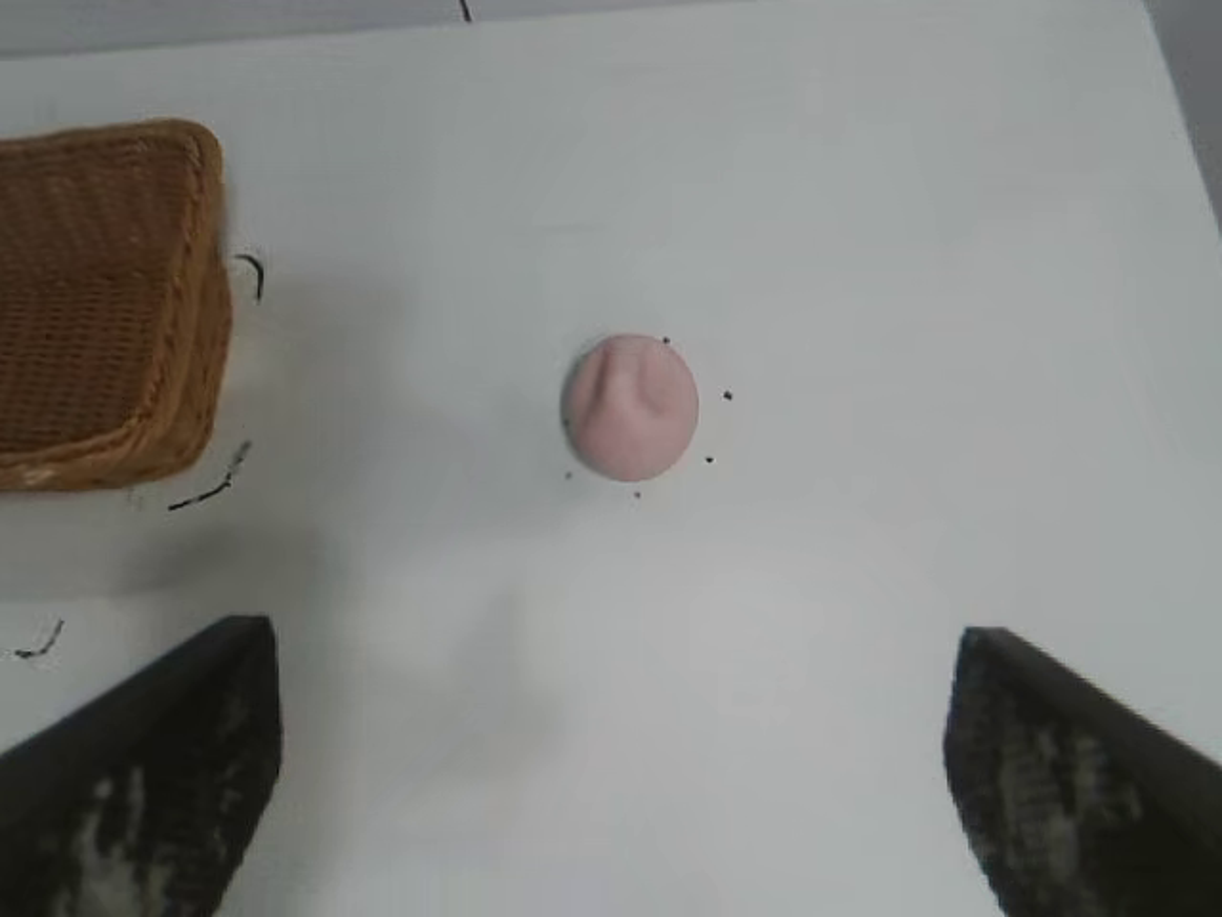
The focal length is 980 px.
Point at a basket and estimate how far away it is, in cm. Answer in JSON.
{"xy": [96, 308], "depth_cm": 51.1}
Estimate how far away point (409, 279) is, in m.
0.514
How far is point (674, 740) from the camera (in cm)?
39.6
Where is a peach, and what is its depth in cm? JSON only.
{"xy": [631, 405], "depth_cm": 42.0}
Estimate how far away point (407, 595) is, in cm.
43.5
